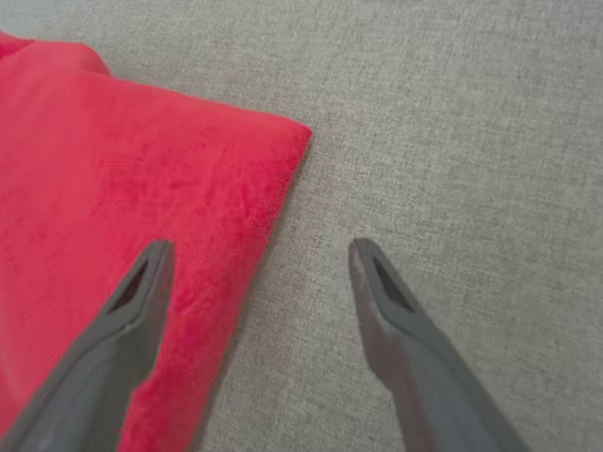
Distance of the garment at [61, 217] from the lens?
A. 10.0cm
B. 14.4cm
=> B. 14.4cm
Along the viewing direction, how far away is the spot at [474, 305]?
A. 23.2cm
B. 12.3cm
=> B. 12.3cm
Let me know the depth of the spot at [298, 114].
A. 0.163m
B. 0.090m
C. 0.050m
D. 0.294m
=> A. 0.163m
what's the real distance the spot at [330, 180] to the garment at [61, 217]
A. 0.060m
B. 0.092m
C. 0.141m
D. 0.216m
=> B. 0.092m
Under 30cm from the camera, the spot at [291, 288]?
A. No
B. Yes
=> B. Yes
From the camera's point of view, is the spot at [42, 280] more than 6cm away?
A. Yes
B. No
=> A. Yes
